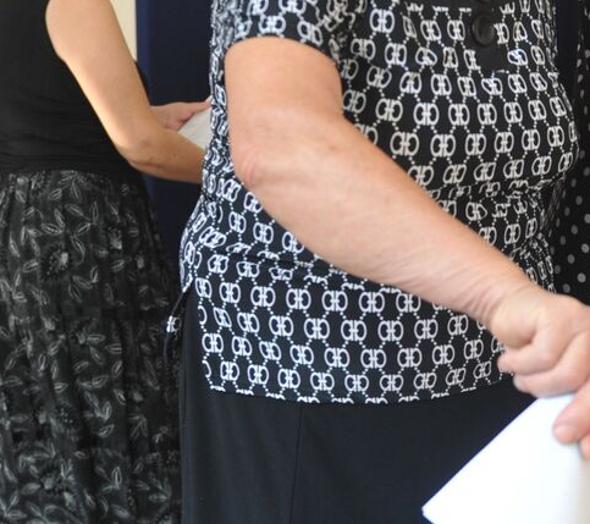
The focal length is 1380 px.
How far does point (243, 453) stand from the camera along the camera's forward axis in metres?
1.16

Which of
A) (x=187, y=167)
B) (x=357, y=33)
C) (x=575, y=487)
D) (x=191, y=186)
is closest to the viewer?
(x=575, y=487)

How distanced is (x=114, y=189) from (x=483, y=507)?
1852mm

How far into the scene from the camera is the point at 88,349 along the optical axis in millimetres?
2572

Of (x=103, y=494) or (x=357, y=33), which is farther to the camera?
(x=103, y=494)

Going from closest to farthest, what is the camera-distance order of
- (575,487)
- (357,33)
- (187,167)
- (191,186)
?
(575,487)
(357,33)
(187,167)
(191,186)

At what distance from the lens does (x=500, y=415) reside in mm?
1210

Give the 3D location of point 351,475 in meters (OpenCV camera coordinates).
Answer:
(0.05, 0.18, 1.14)

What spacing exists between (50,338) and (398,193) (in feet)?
5.66

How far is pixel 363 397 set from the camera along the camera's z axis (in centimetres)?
113

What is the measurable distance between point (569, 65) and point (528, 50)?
1.72 meters

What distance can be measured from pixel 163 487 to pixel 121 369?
0.78ft

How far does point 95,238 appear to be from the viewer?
2.54 m

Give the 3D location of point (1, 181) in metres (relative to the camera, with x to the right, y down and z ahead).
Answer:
(-0.54, -0.15, 2.61)

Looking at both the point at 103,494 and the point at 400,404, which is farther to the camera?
the point at 103,494

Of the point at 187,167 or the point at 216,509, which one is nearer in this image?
the point at 216,509

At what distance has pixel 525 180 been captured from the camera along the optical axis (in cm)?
117

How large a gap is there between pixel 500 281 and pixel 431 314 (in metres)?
0.27

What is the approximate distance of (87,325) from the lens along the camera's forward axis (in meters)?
2.56

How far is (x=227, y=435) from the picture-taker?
117cm

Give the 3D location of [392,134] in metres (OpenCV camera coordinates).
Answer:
(0.08, -0.10, 1.08)

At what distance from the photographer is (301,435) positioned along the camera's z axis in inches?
44.7

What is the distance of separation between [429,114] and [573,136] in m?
0.18
